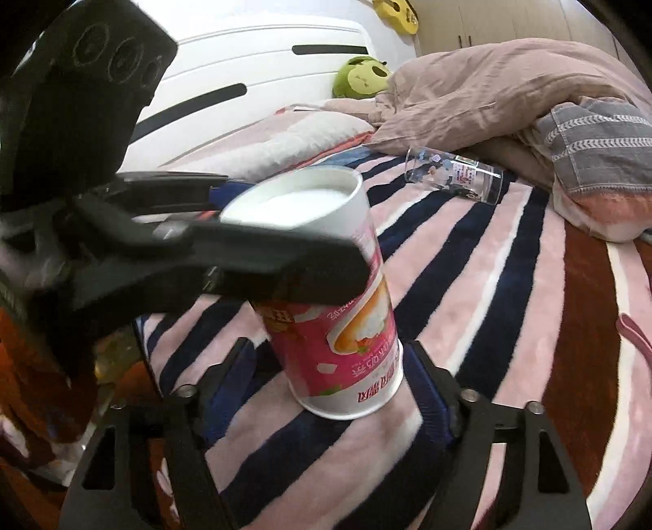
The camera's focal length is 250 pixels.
Between the spot at (465, 281) and the green plush toy at (360, 77), what's the distance, in centimeters? Number only.
108.6
Estimate how far the spot at (238, 198) lies from the white headboard at (252, 81) in the physical scene. Report lengths in centimeters. Number only.
93.9
Distance of the spot at (366, 134) relative to the spot at (352, 480), in centimeters? Number only.
69.2
